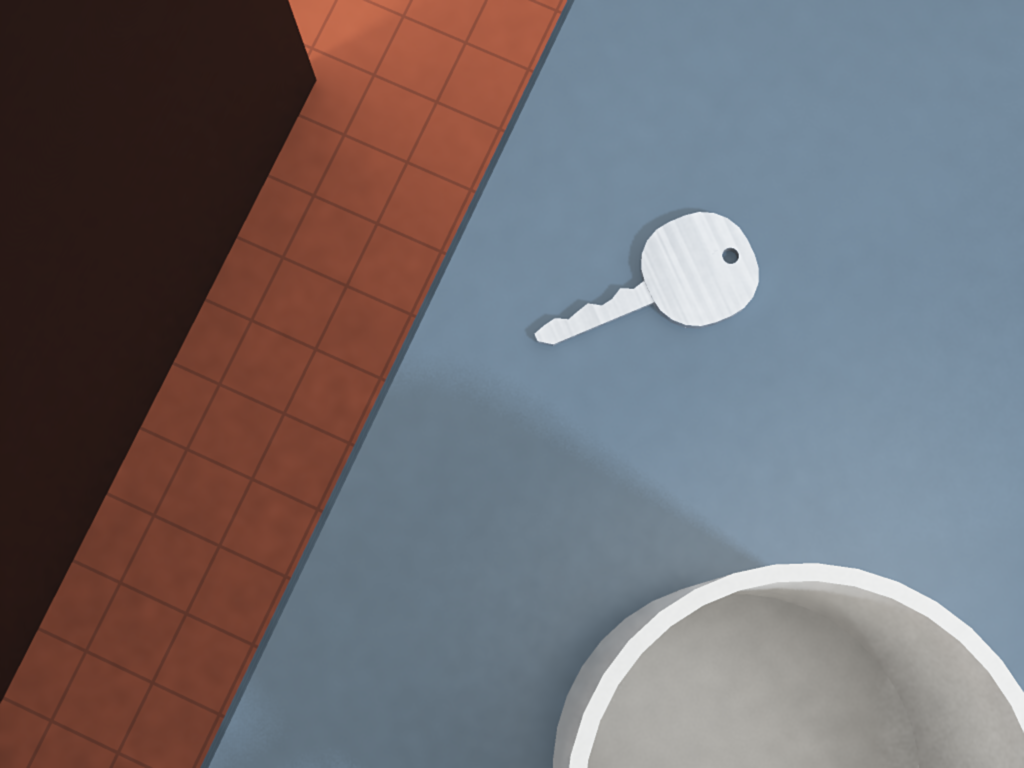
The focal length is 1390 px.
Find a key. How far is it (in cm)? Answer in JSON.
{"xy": [677, 279], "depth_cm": 32.5}
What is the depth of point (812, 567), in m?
0.24
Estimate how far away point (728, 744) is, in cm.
30.5
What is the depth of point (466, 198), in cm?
108.5
